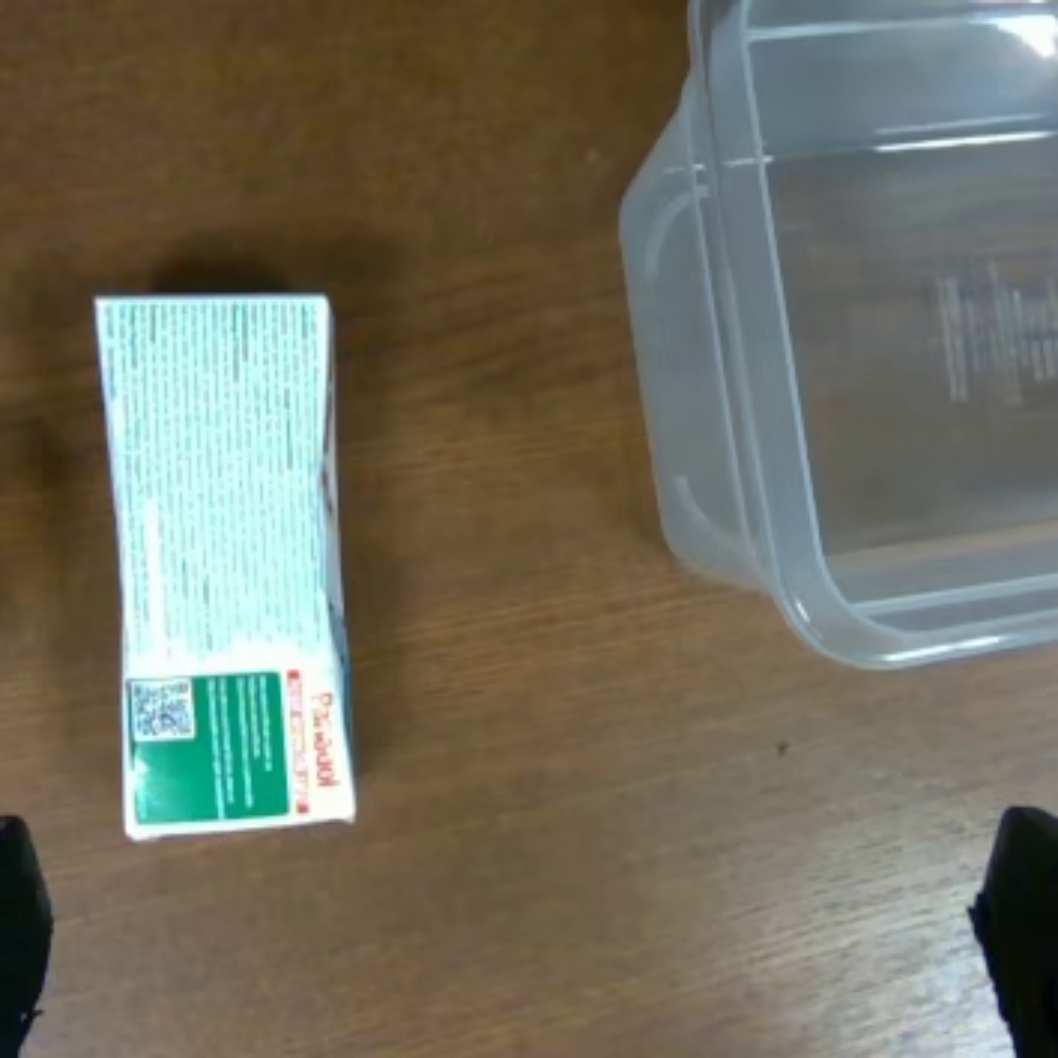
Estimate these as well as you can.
Measure longest side of the white-and-green carton at pixel (216, 366).
1. 25.2 cm
2. 11.7 cm
2
For the white-and-green carton at pixel (216, 366), is its width over 2 cm?
1. Yes
2. No
1
